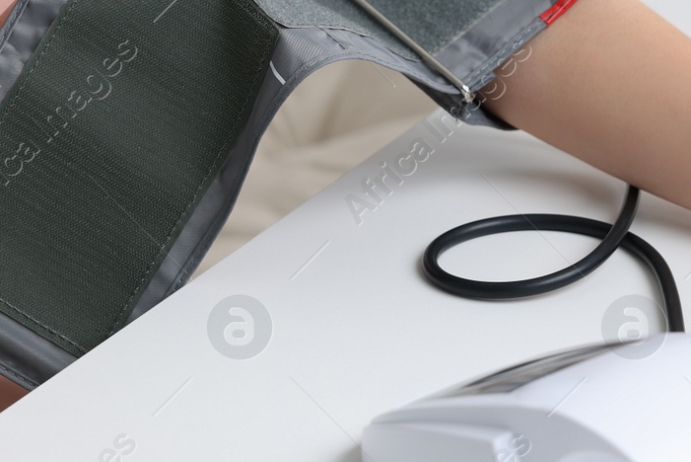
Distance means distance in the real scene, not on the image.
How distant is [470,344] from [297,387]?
0.25 ft

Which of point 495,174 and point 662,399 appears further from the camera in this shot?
point 495,174

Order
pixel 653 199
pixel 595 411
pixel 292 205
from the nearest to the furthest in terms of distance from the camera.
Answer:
1. pixel 595 411
2. pixel 653 199
3. pixel 292 205

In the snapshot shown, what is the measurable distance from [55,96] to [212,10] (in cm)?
8

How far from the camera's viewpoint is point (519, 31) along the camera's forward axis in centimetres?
72

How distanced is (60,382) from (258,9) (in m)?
0.18

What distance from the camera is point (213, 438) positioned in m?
0.55

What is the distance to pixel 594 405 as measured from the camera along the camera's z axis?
442mm

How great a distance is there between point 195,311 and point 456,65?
0.19m

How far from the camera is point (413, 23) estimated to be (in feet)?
2.34

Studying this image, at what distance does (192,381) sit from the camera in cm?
58

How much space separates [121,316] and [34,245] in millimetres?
51

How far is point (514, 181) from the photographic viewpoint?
0.71m

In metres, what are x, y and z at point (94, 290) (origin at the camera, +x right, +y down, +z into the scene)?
(-0.11, 0.03, 0.65)

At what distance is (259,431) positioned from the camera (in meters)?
0.55

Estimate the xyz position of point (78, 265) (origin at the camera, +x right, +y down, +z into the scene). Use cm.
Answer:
(-12, 1, 65)

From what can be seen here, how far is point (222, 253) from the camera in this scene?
1121mm

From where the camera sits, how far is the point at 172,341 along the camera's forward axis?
0.61 m

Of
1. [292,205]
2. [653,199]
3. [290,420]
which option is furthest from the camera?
[292,205]

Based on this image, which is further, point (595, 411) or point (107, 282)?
point (107, 282)

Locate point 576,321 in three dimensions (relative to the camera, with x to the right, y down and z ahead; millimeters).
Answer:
(99, 39, 598)

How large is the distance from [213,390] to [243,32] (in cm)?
16
